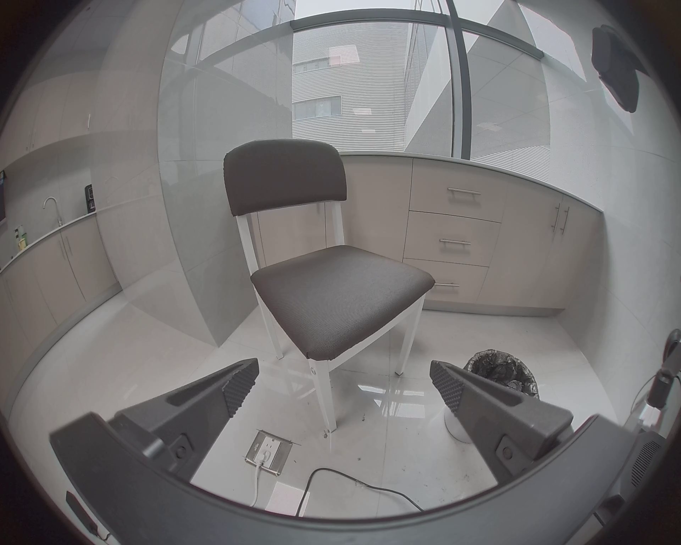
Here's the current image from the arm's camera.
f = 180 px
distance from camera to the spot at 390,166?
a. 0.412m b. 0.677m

b

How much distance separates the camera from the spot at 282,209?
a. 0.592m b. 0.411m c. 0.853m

c

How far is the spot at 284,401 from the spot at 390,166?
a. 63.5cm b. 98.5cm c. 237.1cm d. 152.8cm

b

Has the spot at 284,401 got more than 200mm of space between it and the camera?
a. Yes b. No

a

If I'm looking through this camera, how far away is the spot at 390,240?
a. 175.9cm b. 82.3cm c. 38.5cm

b

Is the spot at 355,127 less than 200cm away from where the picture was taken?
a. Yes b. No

a

